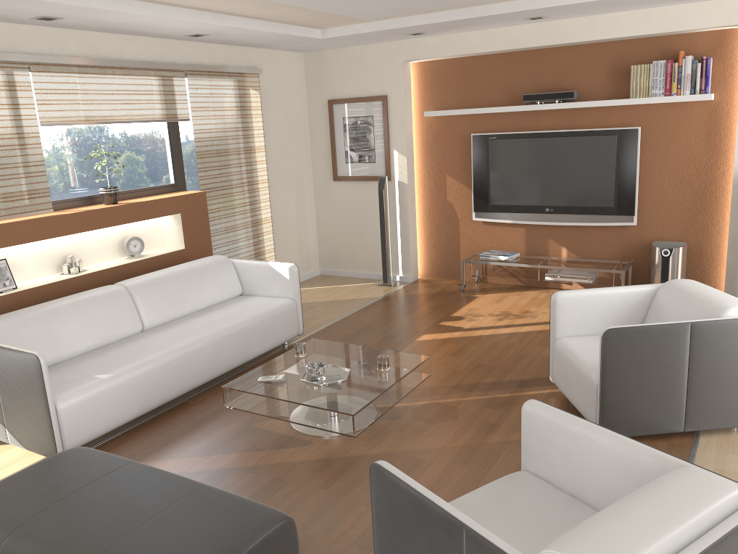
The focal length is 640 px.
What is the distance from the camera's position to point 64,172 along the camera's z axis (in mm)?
5022

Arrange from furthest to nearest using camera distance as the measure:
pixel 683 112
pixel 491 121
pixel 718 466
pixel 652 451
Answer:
1. pixel 491 121
2. pixel 683 112
3. pixel 718 466
4. pixel 652 451

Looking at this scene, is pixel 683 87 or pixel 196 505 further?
pixel 683 87

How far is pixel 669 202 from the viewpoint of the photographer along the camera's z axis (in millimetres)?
5779

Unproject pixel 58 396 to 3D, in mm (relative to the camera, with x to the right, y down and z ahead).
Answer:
(-1686, 647, 3488)

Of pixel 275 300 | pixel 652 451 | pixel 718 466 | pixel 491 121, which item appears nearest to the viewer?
pixel 652 451

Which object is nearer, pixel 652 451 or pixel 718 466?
pixel 652 451

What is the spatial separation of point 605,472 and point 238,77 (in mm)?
5224

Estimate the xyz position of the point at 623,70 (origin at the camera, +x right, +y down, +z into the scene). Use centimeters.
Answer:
(226, -184, 573)

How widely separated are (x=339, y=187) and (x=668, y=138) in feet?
11.1

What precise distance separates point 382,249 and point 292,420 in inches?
141

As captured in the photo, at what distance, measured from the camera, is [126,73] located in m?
5.13

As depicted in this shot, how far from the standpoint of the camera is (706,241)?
18.7 ft

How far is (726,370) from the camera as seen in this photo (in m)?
3.32

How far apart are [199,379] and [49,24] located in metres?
2.68

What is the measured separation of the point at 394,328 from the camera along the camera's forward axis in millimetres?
5501

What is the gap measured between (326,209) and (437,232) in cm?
133

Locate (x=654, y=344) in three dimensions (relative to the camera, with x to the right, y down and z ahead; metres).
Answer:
(1.45, 0.34, 3.26)

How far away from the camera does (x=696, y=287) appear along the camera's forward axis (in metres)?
3.69

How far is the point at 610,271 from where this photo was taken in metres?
5.76

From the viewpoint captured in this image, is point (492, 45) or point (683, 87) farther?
point (492, 45)

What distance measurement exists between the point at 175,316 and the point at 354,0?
2.58m

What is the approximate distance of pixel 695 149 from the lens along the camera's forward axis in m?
5.58
